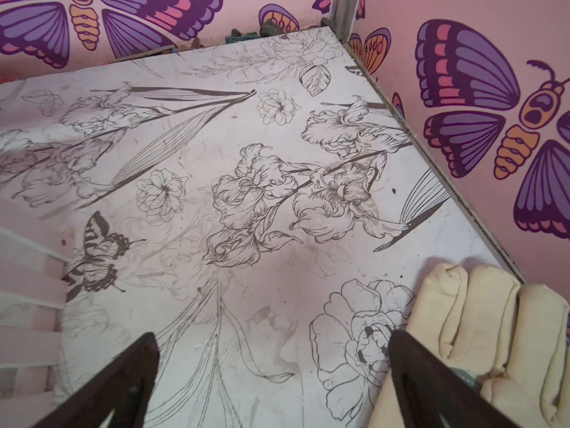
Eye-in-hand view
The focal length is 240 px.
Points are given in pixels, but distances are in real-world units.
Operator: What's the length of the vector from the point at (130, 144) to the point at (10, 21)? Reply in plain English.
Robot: Straight-line distance, the point at (130, 144) to the point at (10, 21): 9.8 inches.
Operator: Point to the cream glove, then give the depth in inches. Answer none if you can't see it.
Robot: (493, 333), 7.5 inches
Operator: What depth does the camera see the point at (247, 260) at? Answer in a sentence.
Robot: The z-distance from the camera to the point at (247, 260) is 8.8 inches.
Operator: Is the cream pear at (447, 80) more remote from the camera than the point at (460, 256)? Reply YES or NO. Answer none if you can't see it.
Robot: none
